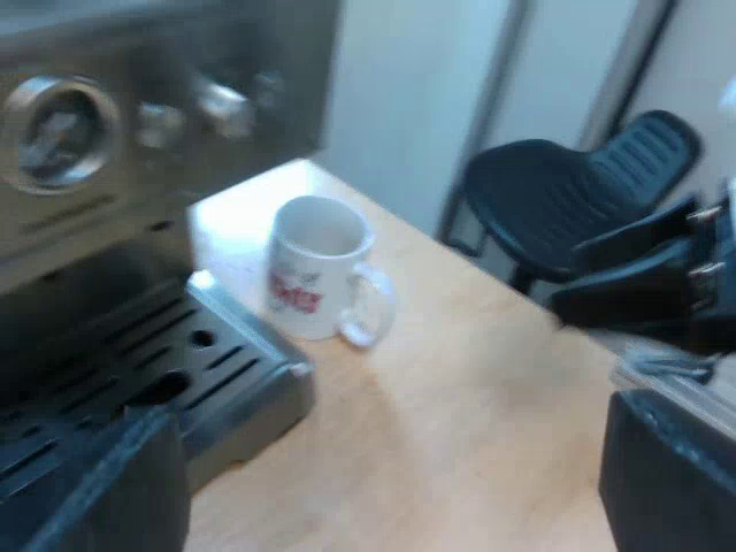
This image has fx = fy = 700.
[request] If I'm looking through this camera, how far away is the surface at (244, 145) in mm?
[reply] 323
[request] So how far is the surface at (298, 190) from the surface at (244, 145) in mm?
[reply] 408
[request] Depth check: is the surface at (5, 245) in front of the surface at (326, 209) from the camera's point of view? Return a boolean.
[reply] true
[request] What's the range from the camera to the surface at (298, 190) in mm?
[reply] 729
